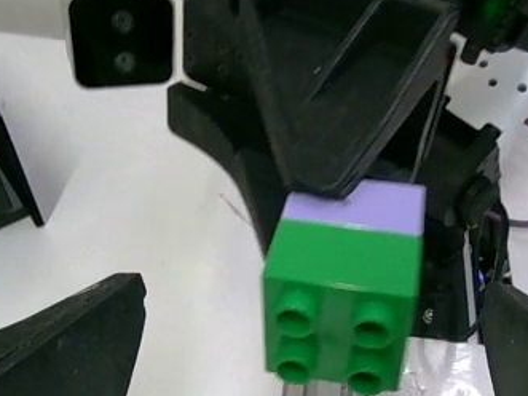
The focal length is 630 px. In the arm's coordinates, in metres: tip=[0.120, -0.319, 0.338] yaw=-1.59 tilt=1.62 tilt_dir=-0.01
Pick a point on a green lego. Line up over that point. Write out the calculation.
Green lego: at (340, 283)
Going straight down, the gripper lands at: (309, 294)
Gap right in the image ~ 0.005 m
Gap up in the image ~ -0.012 m
Image right, in the arm's axes = (cos(yaw), sin(yaw)) = (cos(-1.59), sin(-1.59)) = (-0.019, -1.000)
Image up, in the arm's axes = (-sin(yaw), cos(yaw)) = (1.000, -0.019)
Move = gap right * image right + gap up * image up = 0.005 * (-0.019, -1.000) + (-0.012) * (1.000, -0.019) = (-0.012, -0.005) m
Goal = tip + move = (0.120, -0.319) + (-0.012, -0.005) = (0.108, -0.324) m
Distance to move = sqrt((-0.012)**2 + (-0.005)**2) = 0.013 m
Already lined up (within 0.02 m)? 0.013 < 0.02, so yes
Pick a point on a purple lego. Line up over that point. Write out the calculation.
Purple lego: at (383, 206)
Going straight down, the gripper lands at: (309, 294)
Gap right in the image ~ 0.015 m
Gap up in the image ~ 0.012 m
Image right, in the arm's axes = (cos(yaw), sin(yaw)) = (cos(-1.59), sin(-1.59)) = (-0.019, -1.000)
Image up, in the arm's axes = (-sin(yaw), cos(yaw)) = (1.000, -0.019)
Move = gap right * image right + gap up * image up = 0.015 * (-0.019, -1.000) + 0.012 * (1.000, -0.019) = (0.012, -0.015) m
Goal = tip + move = (0.120, -0.319) + (0.012, -0.015) = (0.132, -0.334) m
Distance to move = sqrt(0.012**2 + (-0.015)**2) = 0.019 m
Already lined up (within 0.02 m)? 0.019 < 0.02, so yes
